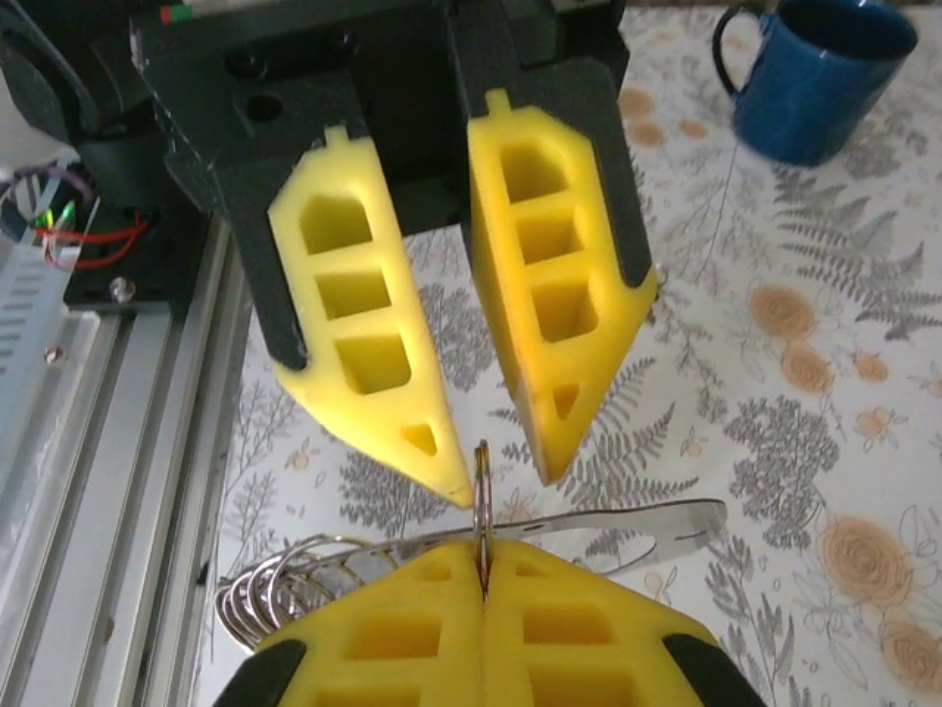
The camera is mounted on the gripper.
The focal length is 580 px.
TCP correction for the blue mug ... 220 mm right, 90 mm up
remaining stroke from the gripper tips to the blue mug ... 321 mm
